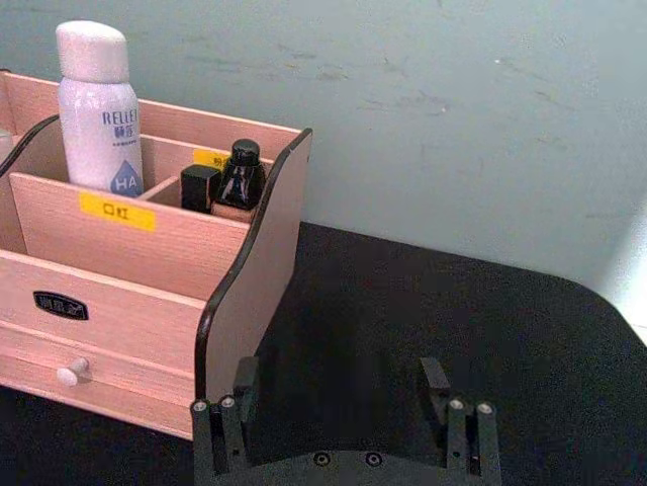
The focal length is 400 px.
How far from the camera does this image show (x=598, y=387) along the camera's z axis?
31.0 centimetres

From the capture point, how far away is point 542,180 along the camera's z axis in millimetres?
417

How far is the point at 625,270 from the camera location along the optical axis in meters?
0.45

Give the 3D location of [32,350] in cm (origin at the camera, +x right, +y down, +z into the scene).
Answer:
(-17.2, 6.4, 23.5)

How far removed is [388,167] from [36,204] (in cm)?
32.3

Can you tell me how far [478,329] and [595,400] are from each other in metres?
0.10

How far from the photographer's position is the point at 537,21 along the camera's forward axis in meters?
0.35

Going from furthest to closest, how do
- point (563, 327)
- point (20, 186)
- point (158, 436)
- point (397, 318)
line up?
point (563, 327)
point (397, 318)
point (20, 186)
point (158, 436)

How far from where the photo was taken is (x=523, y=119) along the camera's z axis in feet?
1.29

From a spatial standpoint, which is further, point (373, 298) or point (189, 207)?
point (373, 298)

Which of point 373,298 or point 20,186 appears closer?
point 20,186

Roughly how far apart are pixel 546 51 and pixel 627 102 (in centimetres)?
9.3

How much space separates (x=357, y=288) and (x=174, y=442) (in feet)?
0.68

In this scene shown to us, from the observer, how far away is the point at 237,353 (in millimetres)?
237

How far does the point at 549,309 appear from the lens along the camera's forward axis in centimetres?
39.5

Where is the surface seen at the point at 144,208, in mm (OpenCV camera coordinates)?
(-105, -21, 234)

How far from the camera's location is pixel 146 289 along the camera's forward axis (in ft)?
0.63

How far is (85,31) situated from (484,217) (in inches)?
15.65

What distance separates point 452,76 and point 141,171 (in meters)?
0.30

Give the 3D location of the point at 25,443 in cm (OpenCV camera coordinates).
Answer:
(-15.5, 10.6, 20.8)

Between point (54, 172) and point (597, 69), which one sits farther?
point (597, 69)

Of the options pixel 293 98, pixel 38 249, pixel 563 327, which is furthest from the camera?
pixel 293 98

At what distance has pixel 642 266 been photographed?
44.1 cm
